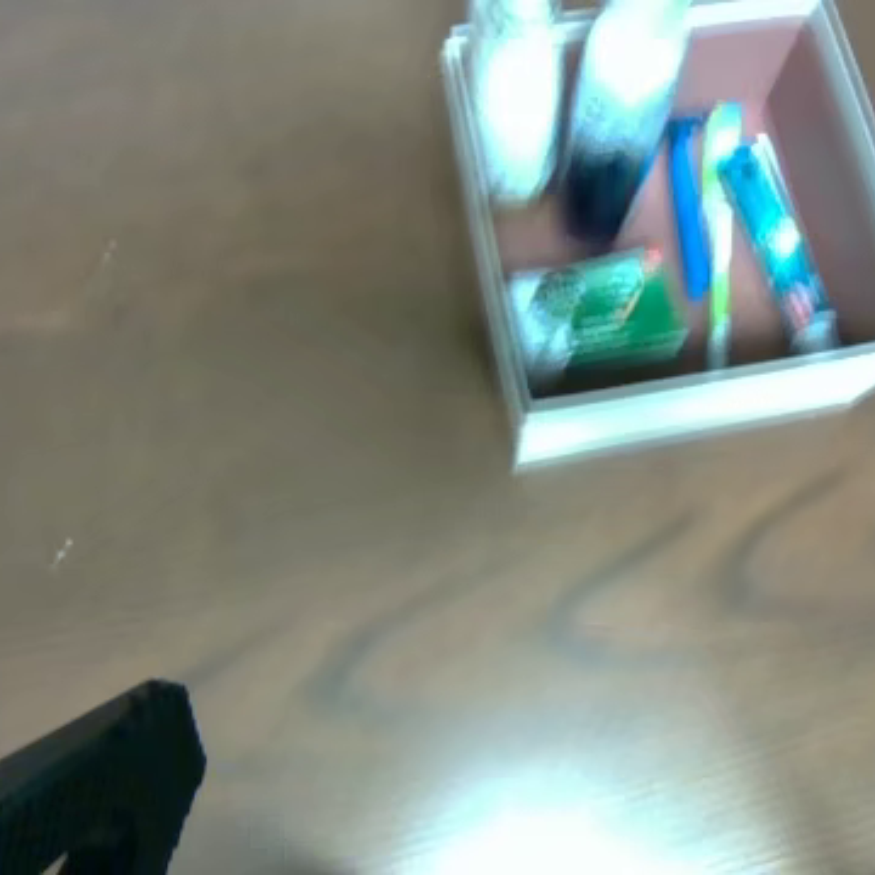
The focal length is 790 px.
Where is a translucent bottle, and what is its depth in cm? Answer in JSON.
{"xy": [516, 49], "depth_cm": 30.0}
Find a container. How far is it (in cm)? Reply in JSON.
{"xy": [771, 59], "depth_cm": 42.6}
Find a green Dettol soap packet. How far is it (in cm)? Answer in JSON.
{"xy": [599, 319], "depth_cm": 40.3}
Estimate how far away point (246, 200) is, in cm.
44.6
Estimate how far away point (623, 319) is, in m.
0.404
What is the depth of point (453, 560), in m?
0.403
